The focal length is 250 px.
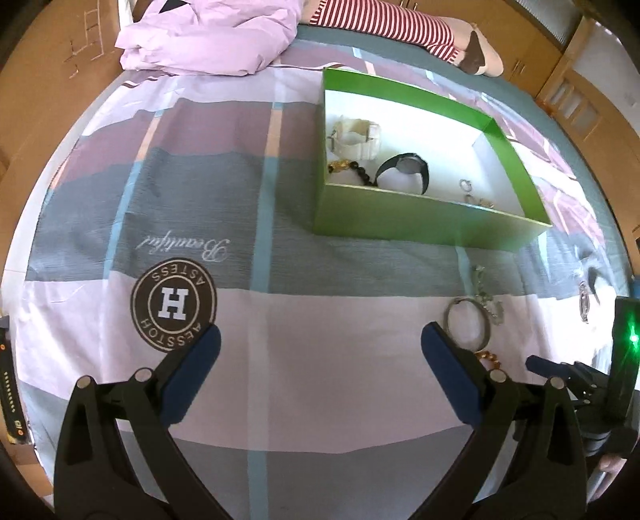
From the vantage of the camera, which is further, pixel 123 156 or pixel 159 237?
pixel 123 156

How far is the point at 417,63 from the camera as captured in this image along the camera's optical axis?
19.68 inches

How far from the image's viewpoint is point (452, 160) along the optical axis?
30.4cm

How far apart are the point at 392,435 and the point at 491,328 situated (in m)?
0.152

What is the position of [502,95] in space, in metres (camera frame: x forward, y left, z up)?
(0.607, -0.721, 0.631)

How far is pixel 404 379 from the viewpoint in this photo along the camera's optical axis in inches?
7.03

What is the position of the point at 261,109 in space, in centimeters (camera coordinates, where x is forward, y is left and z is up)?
(29.3, 8.2, 20.3)

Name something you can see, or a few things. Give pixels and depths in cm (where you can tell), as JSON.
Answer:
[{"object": "black watch", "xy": [404, 170], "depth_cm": 26.8}, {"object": "white watch", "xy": [354, 138], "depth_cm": 26.0}, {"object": "pink duvet", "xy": [208, 36]}, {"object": "dark bead bracelet", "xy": [348, 168]}, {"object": "striped cushion", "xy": [383, 24]}, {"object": "green box", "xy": [420, 218], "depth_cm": 19.3}]

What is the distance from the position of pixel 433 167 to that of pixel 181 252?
1.022 feet

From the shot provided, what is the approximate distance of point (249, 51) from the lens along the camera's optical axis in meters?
0.289

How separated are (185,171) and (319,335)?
220mm

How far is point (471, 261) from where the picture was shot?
0.237 meters

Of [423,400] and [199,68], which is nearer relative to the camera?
[423,400]

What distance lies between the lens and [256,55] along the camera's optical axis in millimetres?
298

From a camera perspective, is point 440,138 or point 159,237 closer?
point 159,237

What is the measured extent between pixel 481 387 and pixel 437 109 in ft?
1.171

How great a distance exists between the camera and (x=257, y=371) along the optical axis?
16.7 cm

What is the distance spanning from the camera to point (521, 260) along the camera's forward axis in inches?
9.91
